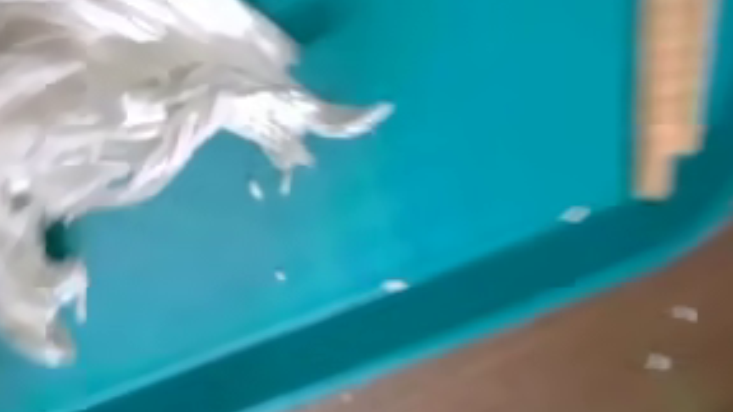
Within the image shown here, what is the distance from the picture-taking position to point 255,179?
21.0 cm

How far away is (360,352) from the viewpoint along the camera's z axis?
247 mm

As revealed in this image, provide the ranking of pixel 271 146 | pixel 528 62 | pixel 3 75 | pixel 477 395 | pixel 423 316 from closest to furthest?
pixel 3 75, pixel 271 146, pixel 528 62, pixel 423 316, pixel 477 395

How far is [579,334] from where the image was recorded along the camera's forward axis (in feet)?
0.95

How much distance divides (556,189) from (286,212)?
0.265ft

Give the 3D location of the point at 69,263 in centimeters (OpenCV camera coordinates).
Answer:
(-7.5, 1.4, 20.0)

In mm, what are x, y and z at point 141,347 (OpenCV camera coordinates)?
(-63, 39, 222)

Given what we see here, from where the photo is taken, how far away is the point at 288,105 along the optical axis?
190 mm

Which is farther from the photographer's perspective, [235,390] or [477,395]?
[477,395]

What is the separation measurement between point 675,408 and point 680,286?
62mm

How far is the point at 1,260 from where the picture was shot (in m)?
0.16

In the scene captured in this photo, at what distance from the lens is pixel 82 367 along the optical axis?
21.8 centimetres

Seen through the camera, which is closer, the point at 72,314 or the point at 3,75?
the point at 3,75

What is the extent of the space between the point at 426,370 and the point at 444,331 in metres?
0.02

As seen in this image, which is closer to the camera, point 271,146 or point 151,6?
point 151,6

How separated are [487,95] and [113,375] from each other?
0.13m

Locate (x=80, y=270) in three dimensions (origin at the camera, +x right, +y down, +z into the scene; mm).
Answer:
(-67, 15, 186)

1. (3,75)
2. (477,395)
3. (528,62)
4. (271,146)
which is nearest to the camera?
(3,75)

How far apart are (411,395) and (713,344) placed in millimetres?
118

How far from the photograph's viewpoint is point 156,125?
0.528 feet

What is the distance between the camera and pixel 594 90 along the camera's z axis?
237mm

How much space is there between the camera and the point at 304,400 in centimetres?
24.3

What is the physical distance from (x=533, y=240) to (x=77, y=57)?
15.2cm
